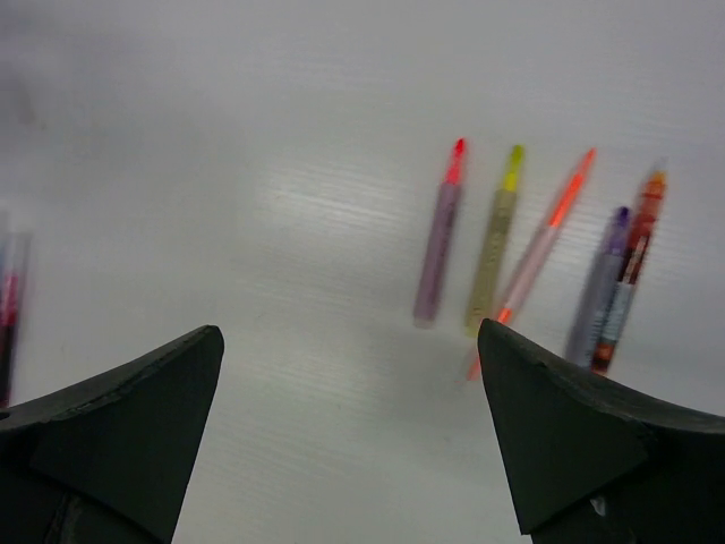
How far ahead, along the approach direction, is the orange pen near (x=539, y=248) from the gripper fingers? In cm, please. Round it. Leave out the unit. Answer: 8
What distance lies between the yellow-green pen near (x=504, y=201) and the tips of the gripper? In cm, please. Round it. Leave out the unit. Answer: 13
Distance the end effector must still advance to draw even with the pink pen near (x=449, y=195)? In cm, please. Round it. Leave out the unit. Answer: 11
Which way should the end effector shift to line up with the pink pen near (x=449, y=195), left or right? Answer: right
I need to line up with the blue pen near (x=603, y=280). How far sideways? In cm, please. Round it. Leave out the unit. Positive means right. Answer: 13
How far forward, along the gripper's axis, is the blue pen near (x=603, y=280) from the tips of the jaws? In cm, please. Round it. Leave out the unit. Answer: 6
